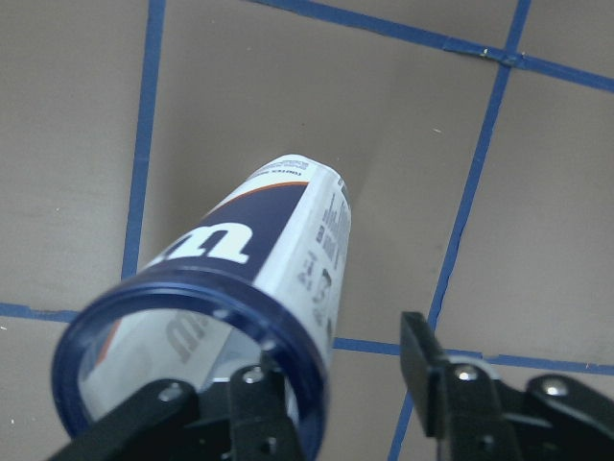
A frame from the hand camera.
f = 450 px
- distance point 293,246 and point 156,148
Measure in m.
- 0.190m
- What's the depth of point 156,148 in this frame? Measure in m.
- It's roughly 0.301m from the lens.
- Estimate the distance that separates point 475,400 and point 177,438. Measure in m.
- 0.066m or so.
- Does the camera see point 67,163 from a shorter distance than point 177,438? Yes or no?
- No
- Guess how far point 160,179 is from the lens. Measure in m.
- I'd estimate 0.306m.
